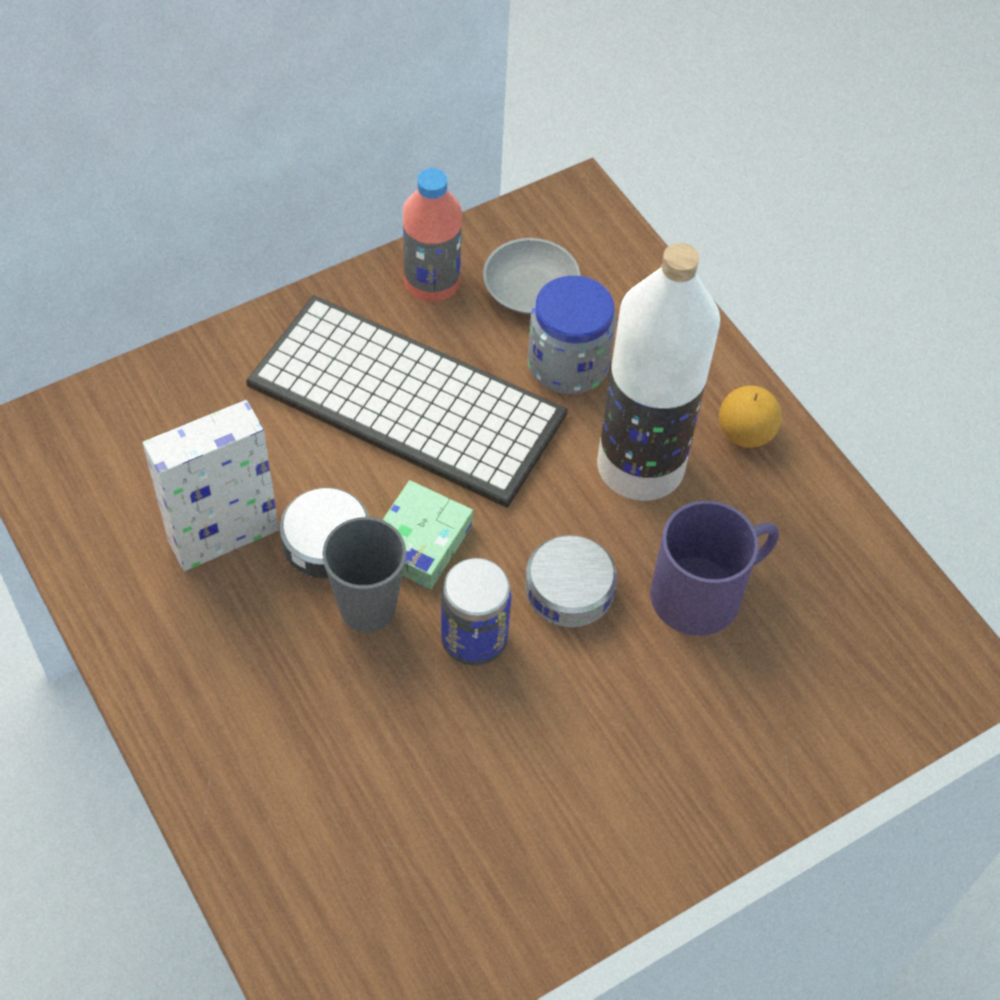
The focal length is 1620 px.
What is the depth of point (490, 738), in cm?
145.5
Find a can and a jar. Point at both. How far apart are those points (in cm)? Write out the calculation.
Can: pixel (314, 526), depth ≈ 152.8 cm
Jar: pixel (475, 611), depth ≈ 141.2 cm
Gap across the image ≈ 16.9 cm
Depth gap = 152.8 − 141.2 = 11.6 cm
Straight-line distance = √(gap across the image² + depth gap²) = √(16.9² + 11.6²) = 20.5 cm
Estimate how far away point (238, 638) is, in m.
1.500
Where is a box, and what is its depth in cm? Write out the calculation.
Pixel: (428, 531)
Opposite edges: (388, 511), (453, 552)
Span in pixels = √((453 − 388)² + (552 − 511)²) = 77 px
Real span ≈ 7.6 cm
Distance from the camera = focal length × real span / span in pixels = 1620 × 7.6 / 77 = 159.9 cm
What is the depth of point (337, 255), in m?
2.077
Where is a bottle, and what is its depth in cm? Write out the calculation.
Pixel: (657, 378)
Opposite edges: (612, 360), (705, 382)
Span in pixels = √((705 − 612)² + (382 − 360)²) = 96 px
Real span ≈ 8.5 cm
Distance from the camera = focal length × real span / span in pixels = 1620 × 8.5 / 96 = 143.4 cm
